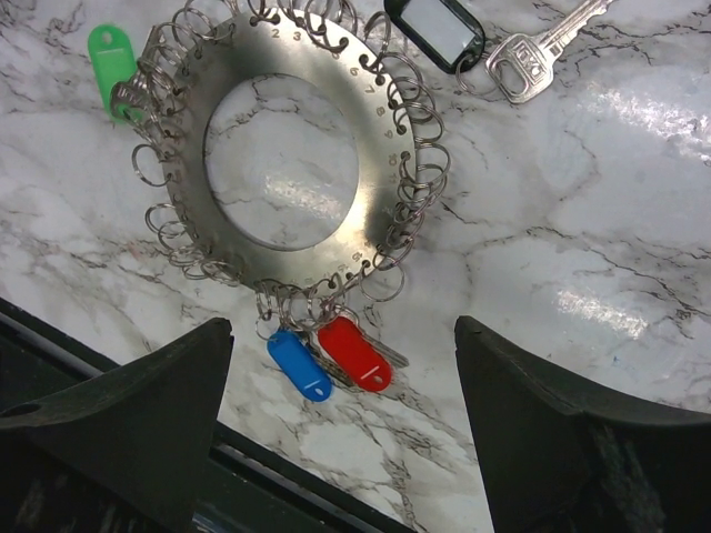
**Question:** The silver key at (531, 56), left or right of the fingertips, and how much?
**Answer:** The lateral move that lines the hand up with the silver key at (531, 56) is 0.075 m right.

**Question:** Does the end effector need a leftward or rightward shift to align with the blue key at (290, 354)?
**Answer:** Compared with the jaws, the blue key at (290, 354) is off to the left.

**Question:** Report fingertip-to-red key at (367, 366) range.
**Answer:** The Euclidean distance from the gripper fingertips to the red key at (367, 366) is 0.091 m.

